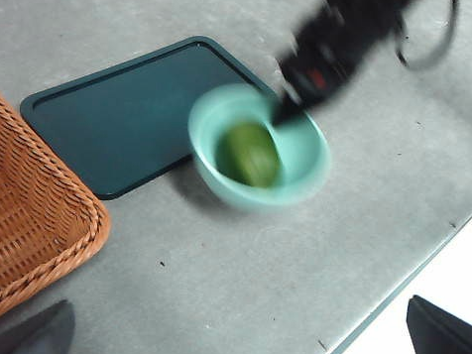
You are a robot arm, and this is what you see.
In which direction and by how much should the end effector translate sideways to align with the wicker basket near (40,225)? Give it in millimetres.
left by 181 millimeters
Along the approach direction, how far is the teal bowl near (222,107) past the fingertips? Give it in millimetres.
331 millimeters
so is the teal bowl left of the tool tip or what
True or false?
true
find the forward offset of the wicker basket from the fingertips along the gripper's pointing direction
Give it in millimetres.
264 millimeters
